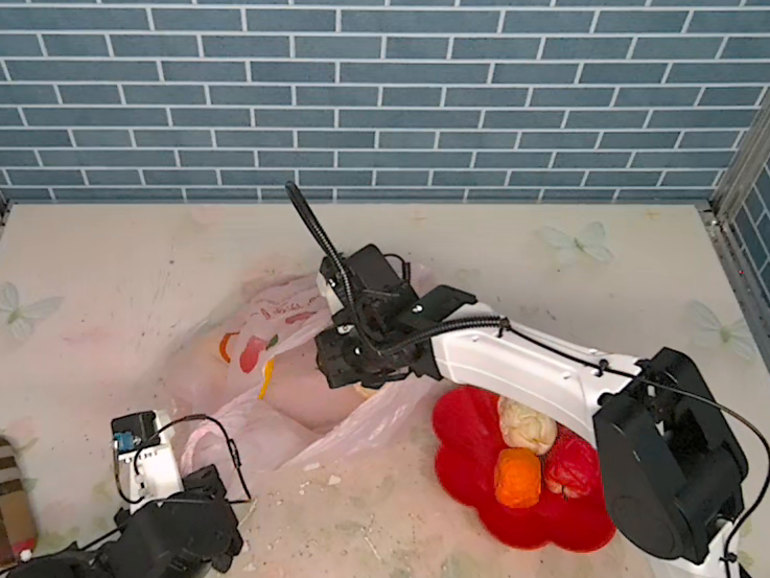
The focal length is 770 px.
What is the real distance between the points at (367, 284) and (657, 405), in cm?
28.7
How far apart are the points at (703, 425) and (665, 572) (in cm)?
11.6
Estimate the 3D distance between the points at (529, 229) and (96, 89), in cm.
68.8
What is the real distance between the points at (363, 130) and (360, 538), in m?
0.589
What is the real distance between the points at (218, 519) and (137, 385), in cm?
49.0
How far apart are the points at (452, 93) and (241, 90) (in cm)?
30.2
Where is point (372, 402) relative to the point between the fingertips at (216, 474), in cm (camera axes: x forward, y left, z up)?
5.8, -15.7, 6.0
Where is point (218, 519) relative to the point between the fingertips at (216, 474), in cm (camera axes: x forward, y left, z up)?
-18.8, -3.0, 1.5
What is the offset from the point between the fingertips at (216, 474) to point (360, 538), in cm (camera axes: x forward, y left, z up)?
13.3, -14.7, -11.0
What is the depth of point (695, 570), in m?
0.561
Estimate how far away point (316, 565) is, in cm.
87.2
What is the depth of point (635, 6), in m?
1.005
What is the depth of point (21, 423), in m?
0.988
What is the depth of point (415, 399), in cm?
84.2
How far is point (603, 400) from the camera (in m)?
0.552
